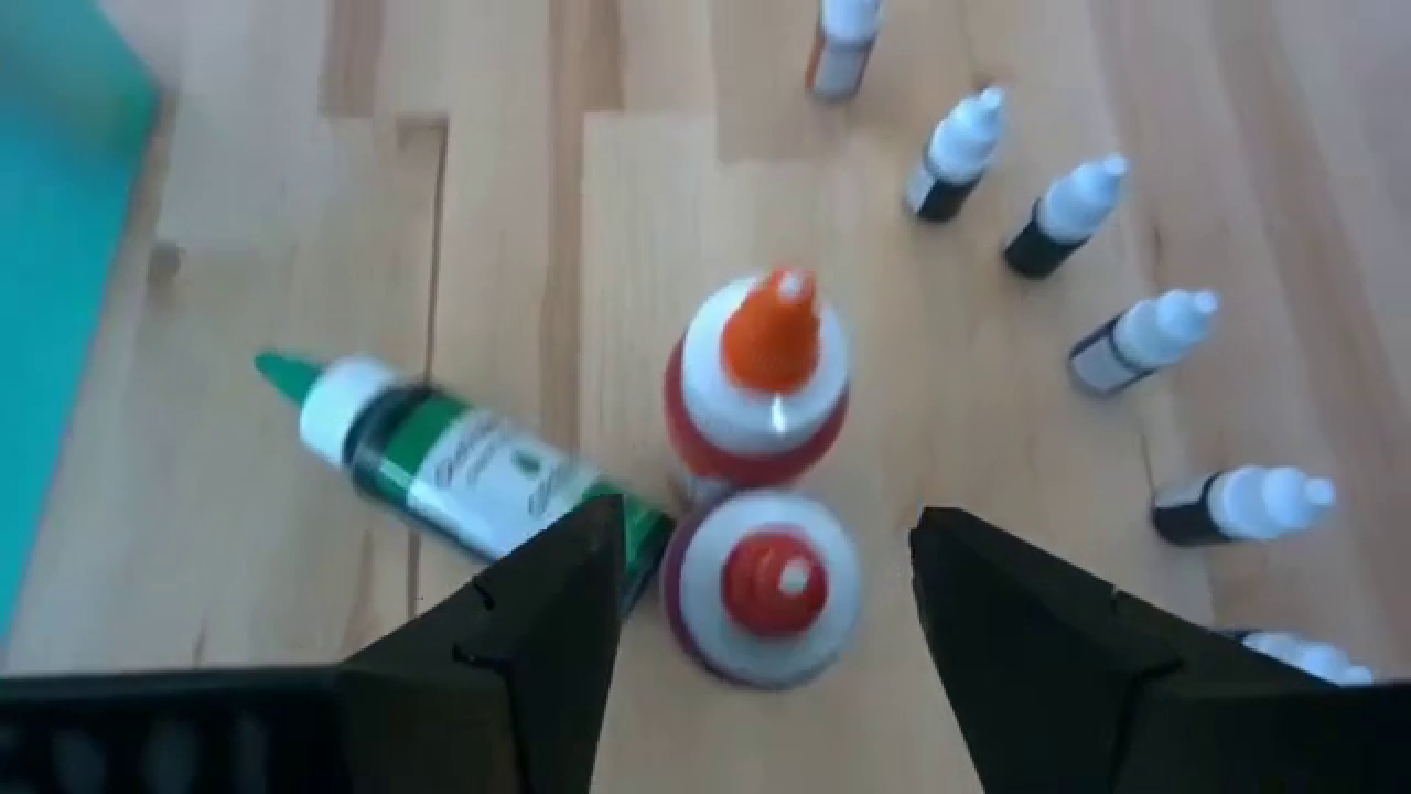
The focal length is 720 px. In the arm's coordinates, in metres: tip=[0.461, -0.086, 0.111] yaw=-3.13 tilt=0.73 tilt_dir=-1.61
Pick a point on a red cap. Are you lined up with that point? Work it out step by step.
Red cap: at (772, 576)
Spot straight below the gripper: (777, 528)
Error right in the image ≈ -0.002 m
Error up in the image ≈ -0.008 m
Image right, in the arm's axes = (cos(yaw), sin(yaw)) = (cos(-3.13), sin(-3.13)) = (-1.000, -0.012)
Image up, in the arm's axes = (-sin(yaw), cos(yaw)) = (0.012, -1.000)
Move = error right * image right + error up * image up = -0.002 * (-1.000, -0.012) + (-0.008) * (0.012, -1.000) = (0.002, 0.008) m
Target = tip + move = (0.461, -0.086) + (0.002, 0.008) = (0.463, -0.078) m
Length of the move = sqrt(0.002^2 + 0.008^2) = 0.008 m
Lined up (within 0.02 m)? 0.008 < 0.02, so yes
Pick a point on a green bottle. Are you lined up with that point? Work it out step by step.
Green bottle: at (428, 451)
Spot straight below the gripper: (777, 528)
Error right in the image ≈ -0.076 m
Error up in the image ≈ 0.030 m
Image right, in the arm's axes = (cos(yaw), sin(yaw)) = (cos(-3.13), sin(-3.13)) = (-1.000, -0.012)
Image up, in the arm's axes = (-sin(yaw), cos(yaw)) = (0.012, -1.000)
Move = error right * image right + error up * image up = -0.076 * (-1.000, -0.012) + 0.030 * (0.012, -1.000) = (0.076, -0.029) m
Target = tip + move = (0.461, -0.086) + (0.076, -0.029) = (0.537, -0.115) m
Length of the move = sqrt(0.076^2 + (-0.029)^2) = 0.081 m
Lined up (within 0.02 m)? 0.081 >= 0.02, so no
